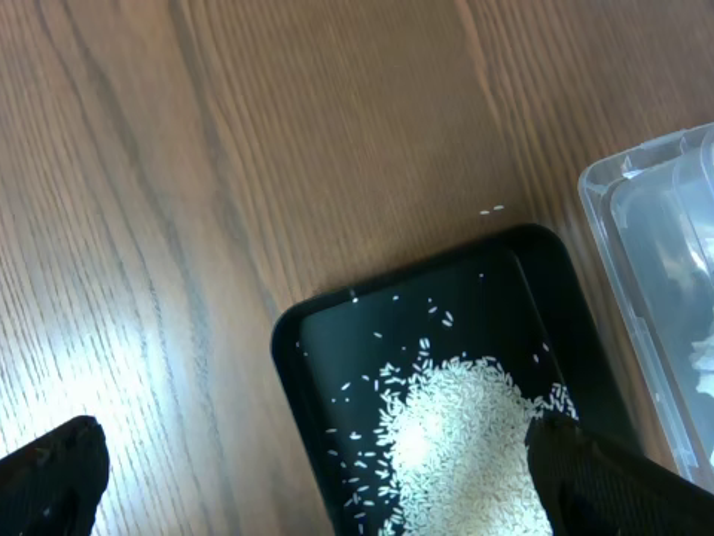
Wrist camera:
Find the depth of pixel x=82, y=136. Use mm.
301mm
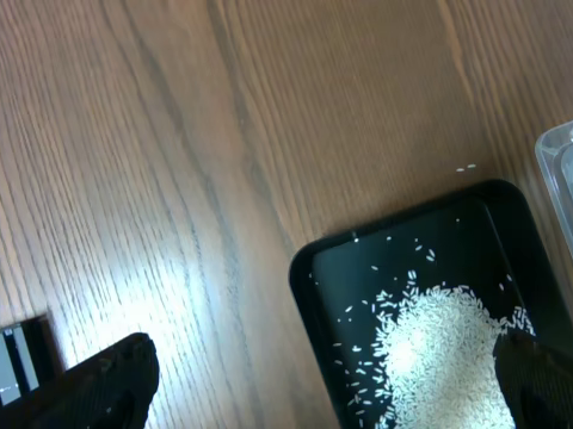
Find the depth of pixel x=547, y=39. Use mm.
323mm
